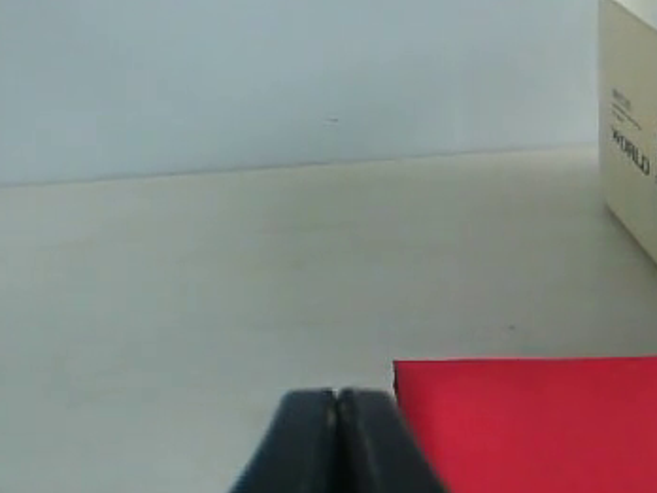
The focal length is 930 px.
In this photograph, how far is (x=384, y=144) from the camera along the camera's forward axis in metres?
0.677

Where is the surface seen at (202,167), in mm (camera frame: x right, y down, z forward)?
(-93, -59, 688)

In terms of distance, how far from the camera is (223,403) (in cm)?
45.1

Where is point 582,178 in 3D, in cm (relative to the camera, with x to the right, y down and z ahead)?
(17.2, -4.6, 62.9)

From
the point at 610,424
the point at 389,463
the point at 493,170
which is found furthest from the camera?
the point at 493,170

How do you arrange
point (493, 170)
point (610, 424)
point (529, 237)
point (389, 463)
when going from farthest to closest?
1. point (493, 170)
2. point (529, 237)
3. point (610, 424)
4. point (389, 463)

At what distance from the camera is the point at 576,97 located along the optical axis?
2.155ft

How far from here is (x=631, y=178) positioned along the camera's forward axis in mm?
531

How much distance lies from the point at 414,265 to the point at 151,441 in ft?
0.628

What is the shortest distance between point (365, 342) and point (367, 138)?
0.758 feet

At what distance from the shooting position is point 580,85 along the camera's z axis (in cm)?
65.3

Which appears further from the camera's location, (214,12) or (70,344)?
(214,12)

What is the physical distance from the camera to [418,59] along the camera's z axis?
2.114 feet

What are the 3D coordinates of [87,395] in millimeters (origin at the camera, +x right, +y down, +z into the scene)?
(-119, 74, 466)

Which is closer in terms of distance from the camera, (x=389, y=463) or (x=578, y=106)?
(x=389, y=463)

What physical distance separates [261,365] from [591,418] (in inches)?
6.49

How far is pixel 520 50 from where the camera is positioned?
0.640 metres

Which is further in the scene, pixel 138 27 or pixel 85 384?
pixel 138 27

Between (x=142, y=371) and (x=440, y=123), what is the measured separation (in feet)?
0.986

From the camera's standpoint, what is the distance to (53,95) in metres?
0.661

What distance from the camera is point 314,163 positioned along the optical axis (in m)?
0.686

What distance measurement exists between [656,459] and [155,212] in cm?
37.7

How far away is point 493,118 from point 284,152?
15.4 centimetres
